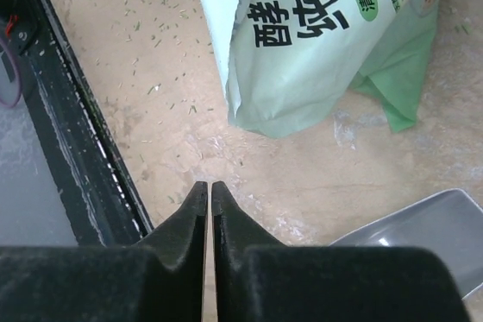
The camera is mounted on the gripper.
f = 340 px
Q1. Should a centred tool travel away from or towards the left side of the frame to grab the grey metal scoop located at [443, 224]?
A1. away from

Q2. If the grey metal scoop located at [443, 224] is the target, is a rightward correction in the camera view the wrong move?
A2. no

